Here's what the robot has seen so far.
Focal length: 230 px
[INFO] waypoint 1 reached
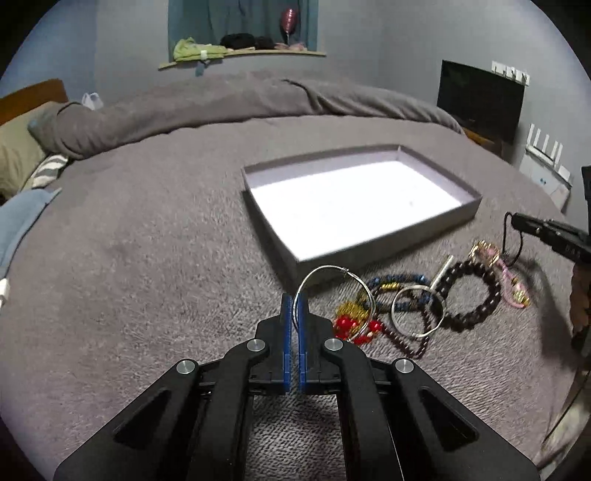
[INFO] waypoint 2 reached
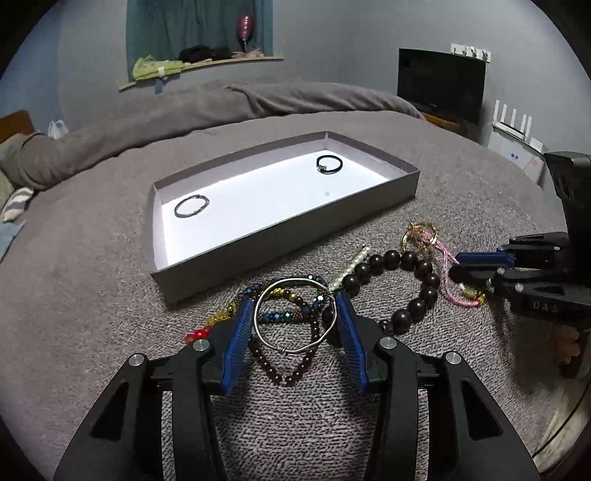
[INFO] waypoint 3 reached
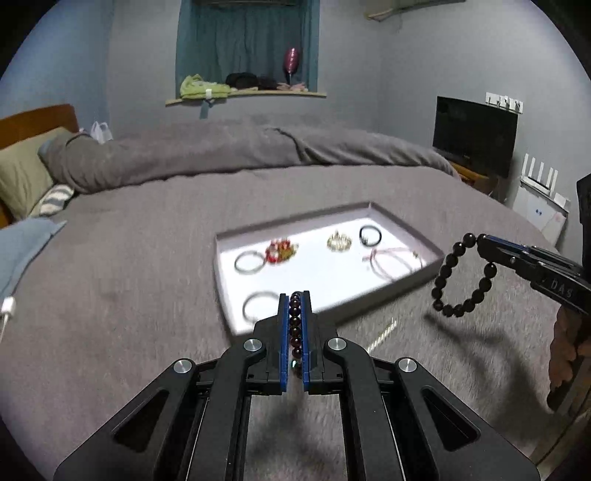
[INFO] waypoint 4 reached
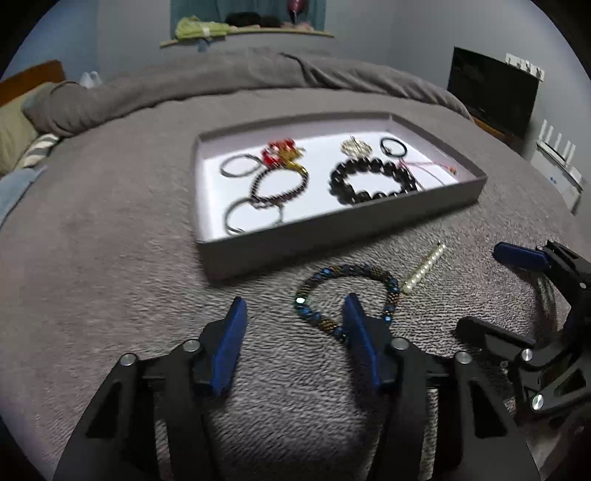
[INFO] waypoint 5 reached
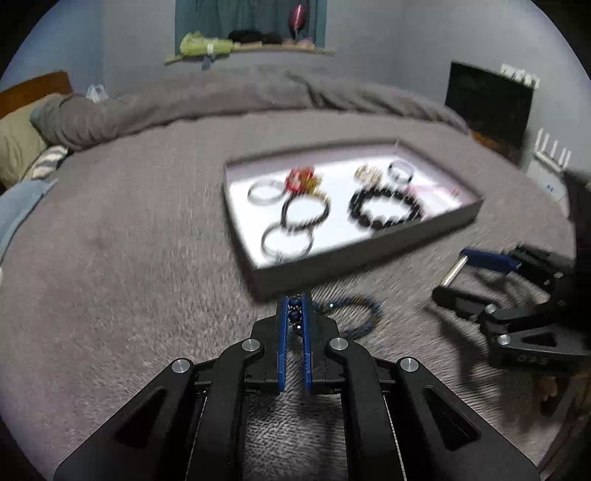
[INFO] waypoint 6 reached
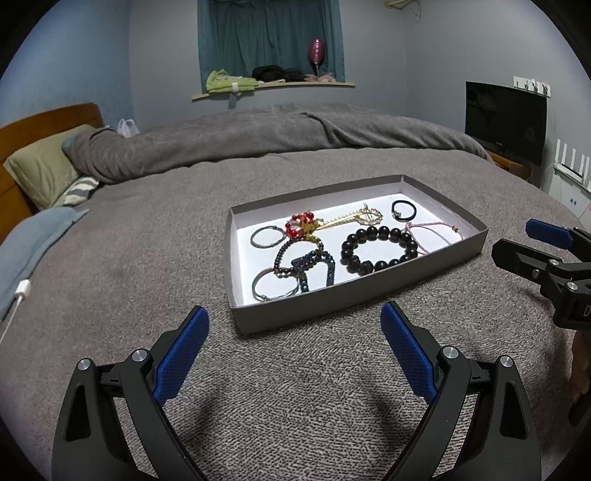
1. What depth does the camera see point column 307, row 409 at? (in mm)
About 117 millimetres.
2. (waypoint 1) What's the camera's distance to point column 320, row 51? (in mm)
About 1675 millimetres.
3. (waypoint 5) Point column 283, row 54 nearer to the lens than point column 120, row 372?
No.
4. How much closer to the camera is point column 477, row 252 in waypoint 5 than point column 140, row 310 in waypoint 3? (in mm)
78 millimetres.
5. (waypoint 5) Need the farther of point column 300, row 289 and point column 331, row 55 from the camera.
Point column 331, row 55.
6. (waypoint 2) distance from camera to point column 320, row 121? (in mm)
About 576 millimetres.
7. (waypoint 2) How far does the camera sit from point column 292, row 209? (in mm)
About 243 millimetres.
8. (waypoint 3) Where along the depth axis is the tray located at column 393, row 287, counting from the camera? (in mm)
About 244 millimetres.
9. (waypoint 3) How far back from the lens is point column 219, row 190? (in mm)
About 563 millimetres.
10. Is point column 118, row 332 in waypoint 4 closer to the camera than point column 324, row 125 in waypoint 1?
Yes.
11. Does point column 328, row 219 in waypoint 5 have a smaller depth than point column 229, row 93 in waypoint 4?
Yes.
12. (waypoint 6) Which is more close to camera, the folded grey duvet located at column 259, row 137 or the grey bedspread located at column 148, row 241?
The grey bedspread.
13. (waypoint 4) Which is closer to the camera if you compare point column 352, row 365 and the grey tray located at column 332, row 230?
Point column 352, row 365.
